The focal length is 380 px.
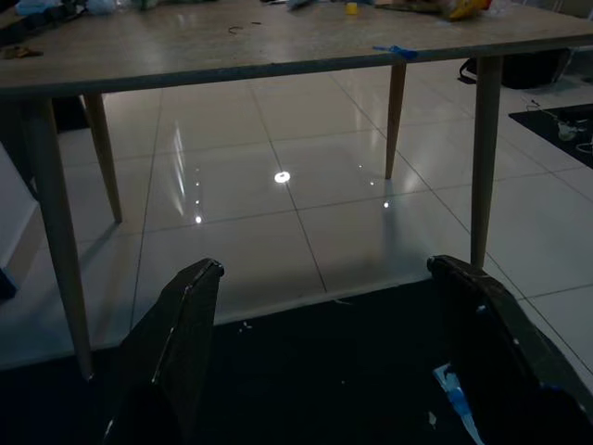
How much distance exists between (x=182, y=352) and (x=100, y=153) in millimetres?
1128

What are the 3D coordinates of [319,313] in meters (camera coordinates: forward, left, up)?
(0.974, -0.048, -0.238)

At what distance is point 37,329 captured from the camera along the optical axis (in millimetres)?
947

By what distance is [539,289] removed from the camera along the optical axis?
1.036 m

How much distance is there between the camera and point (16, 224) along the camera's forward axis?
1.097 metres

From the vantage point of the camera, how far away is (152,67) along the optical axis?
19.44 inches

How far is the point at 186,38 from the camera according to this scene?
60.4cm

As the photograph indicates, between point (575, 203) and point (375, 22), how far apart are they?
1.110 m

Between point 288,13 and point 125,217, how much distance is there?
88.4 cm

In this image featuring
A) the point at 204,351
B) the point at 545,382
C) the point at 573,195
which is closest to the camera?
the point at 545,382

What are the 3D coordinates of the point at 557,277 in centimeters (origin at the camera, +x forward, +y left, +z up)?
(107.2, -72.9, -16.1)

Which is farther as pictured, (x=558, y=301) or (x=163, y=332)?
(x=558, y=301)

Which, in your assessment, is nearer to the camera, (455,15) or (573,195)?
(455,15)

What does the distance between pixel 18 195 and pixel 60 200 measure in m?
0.643

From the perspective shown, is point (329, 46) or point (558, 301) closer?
point (329, 46)

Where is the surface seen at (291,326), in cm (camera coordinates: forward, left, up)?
(94.3, 2.2, -26.3)

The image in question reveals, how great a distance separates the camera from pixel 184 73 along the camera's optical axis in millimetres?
484

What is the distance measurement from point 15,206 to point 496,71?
1290 millimetres

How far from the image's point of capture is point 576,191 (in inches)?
54.63

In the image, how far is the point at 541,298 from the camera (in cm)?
101.3

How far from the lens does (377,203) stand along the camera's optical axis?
1331 millimetres

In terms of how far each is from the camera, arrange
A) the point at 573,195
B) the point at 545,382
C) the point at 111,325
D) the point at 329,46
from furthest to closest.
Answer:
the point at 573,195 > the point at 111,325 > the point at 329,46 > the point at 545,382

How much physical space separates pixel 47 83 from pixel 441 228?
3.611ft
